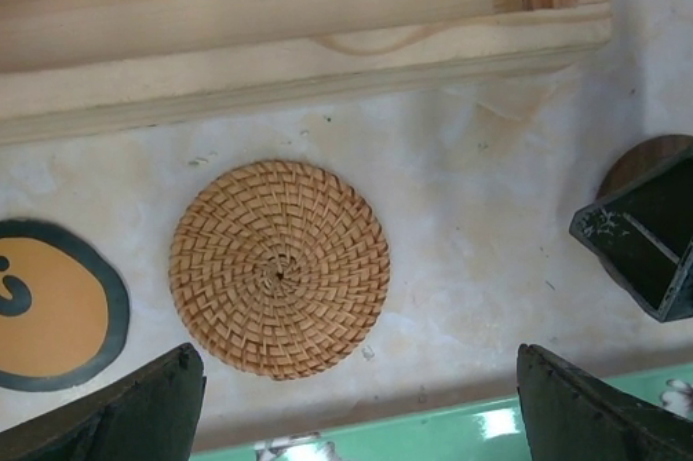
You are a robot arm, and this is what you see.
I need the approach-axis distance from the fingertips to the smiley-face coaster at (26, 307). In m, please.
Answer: 0.074
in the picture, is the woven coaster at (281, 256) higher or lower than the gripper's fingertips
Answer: higher
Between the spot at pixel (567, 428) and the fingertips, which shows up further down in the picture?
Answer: the spot at pixel (567, 428)
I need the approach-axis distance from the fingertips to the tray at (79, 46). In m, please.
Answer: 0.156
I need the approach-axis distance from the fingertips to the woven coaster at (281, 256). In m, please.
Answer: 0.102
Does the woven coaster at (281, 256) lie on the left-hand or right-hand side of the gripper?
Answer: left
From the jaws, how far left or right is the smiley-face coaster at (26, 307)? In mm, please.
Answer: left 159
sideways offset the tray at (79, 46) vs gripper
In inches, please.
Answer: left 5.0
